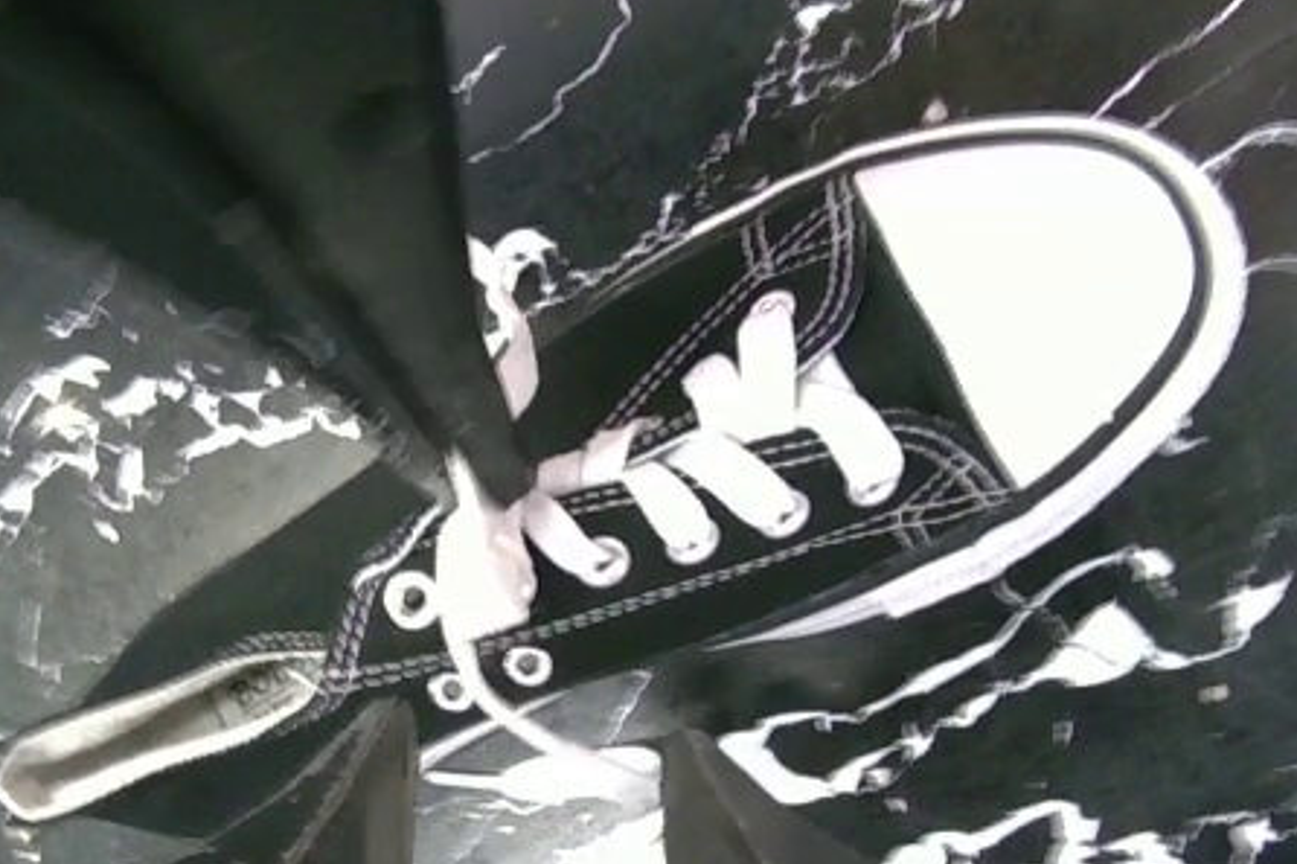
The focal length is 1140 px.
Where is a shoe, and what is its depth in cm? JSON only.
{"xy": [894, 368], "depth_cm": 20.1}
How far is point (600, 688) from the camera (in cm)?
26.1
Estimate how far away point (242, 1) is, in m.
0.092
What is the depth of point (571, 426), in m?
0.230
